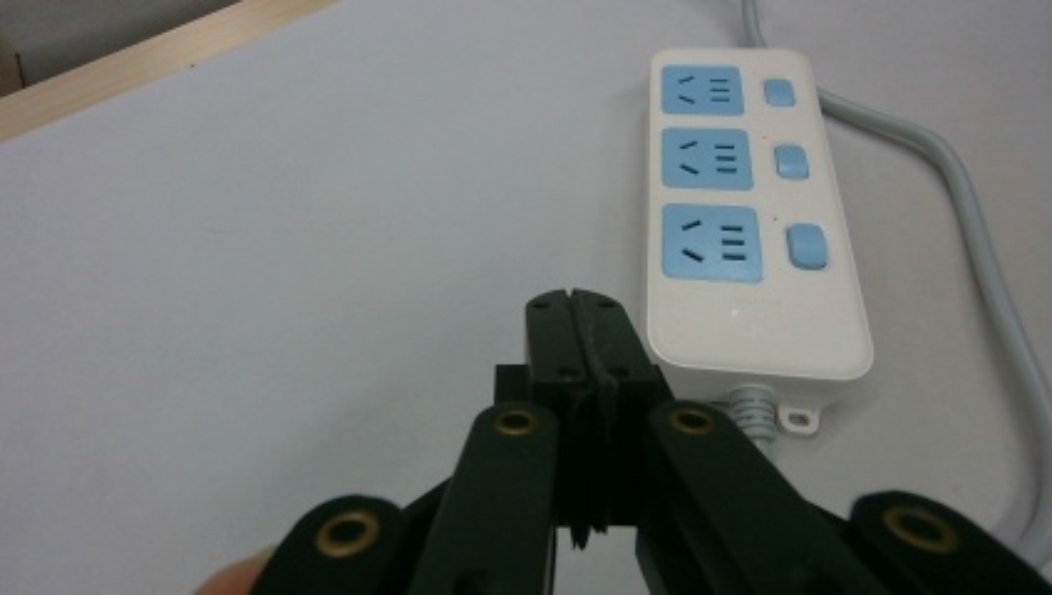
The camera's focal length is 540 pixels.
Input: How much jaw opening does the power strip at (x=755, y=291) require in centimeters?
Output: 7.1 centimeters
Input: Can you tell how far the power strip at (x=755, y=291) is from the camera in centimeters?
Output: 18.5 centimeters
